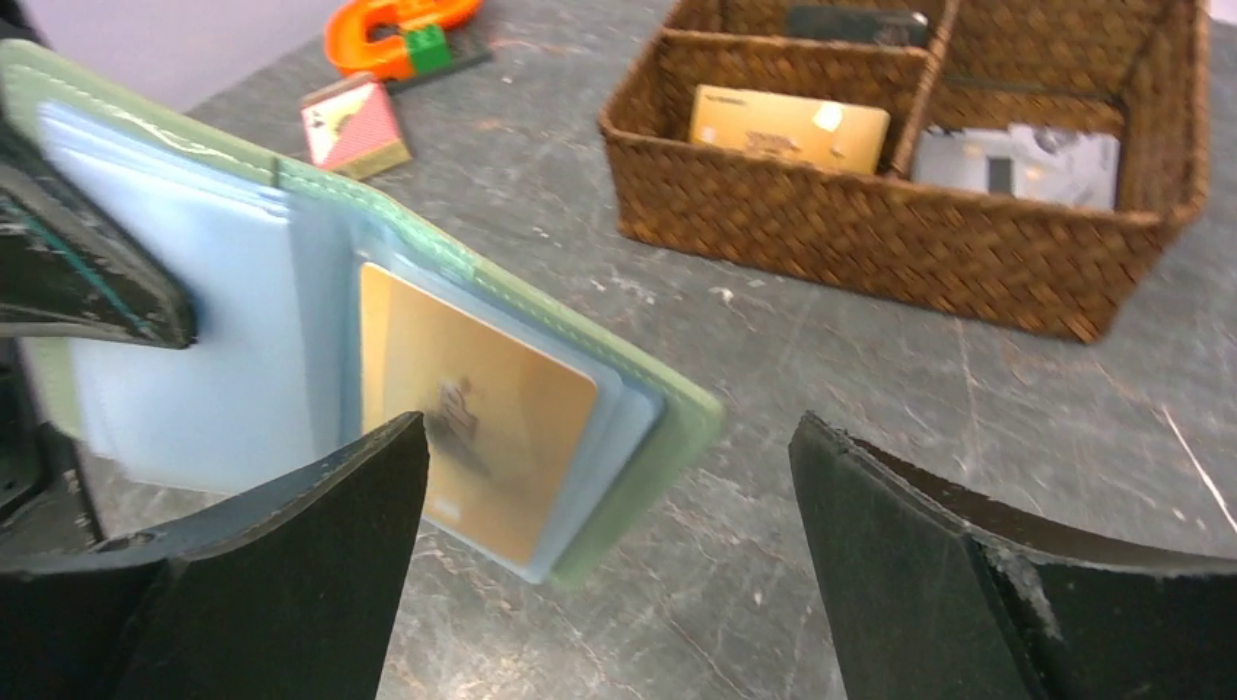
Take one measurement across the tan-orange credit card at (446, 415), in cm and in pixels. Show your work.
Actual span ≈ 5.3 cm
Endpoints: (362, 371), (564, 479)
Span in the image = √((564 − 362)² + (479 − 371)²) = 229 px
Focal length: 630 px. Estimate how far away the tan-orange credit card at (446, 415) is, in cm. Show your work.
Distance from the camera = focal length × actual span / span in the image = 630 × 5.3 / 229 = 14.6 cm
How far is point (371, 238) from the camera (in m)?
0.122
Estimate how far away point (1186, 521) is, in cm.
24.8
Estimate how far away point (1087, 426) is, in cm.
27.5
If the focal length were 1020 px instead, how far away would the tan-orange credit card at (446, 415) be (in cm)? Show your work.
Distance from the camera = focal length × actual span / span in the image = 1020 × 5.3 / 229 = 23.6 cm
